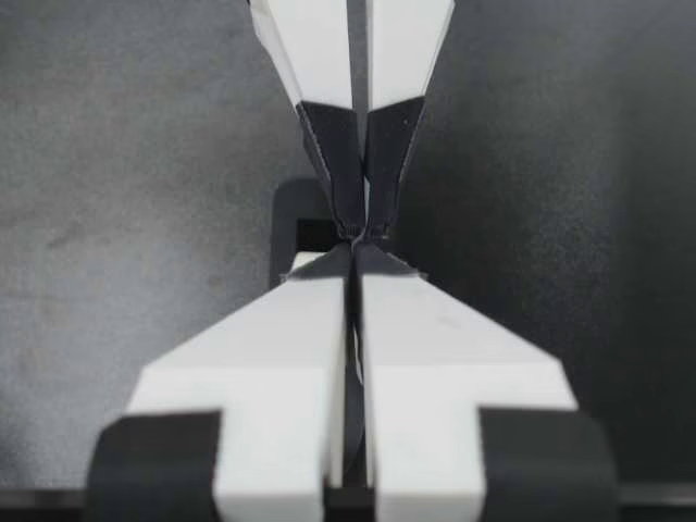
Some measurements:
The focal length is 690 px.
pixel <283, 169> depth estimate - 41.5 cm.
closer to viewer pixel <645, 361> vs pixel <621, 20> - Pixel <645, 361>.
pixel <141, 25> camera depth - 45.9 cm.
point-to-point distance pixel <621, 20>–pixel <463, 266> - 18.2 cm.
